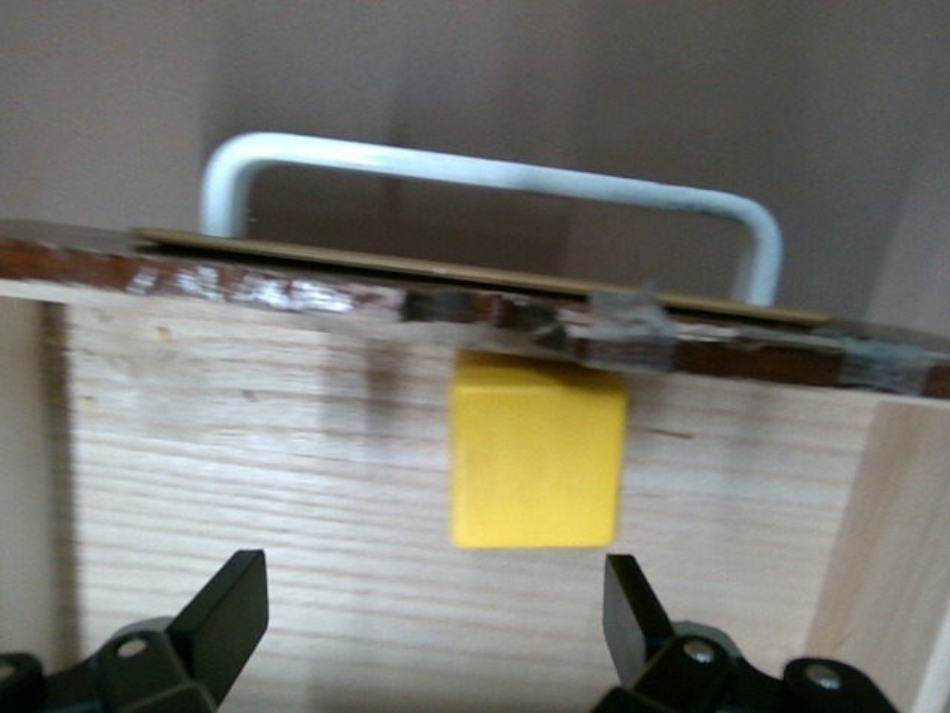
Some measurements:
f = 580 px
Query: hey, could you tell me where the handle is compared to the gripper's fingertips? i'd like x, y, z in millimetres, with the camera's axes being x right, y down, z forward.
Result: (14, -111, -5)
